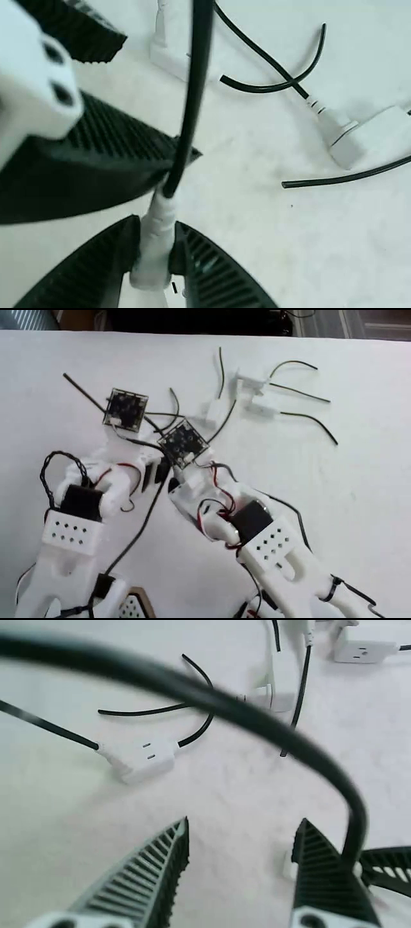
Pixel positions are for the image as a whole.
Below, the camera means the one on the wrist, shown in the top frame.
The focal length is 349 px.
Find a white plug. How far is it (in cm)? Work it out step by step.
Pixel: (149, 267)
Edge pixels: (141, 231), (174, 234)
Apparent size = sqrt((174 - 141)^2 + (234 - 231)^2) = 33 px
Actual size: about 1.2 cm
Depth = focal length * actual size / apparent size = 349 * 1.2 / 33 = 12.7 cm
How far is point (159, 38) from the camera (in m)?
0.276
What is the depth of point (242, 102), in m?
0.268
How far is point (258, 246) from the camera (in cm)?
23.7
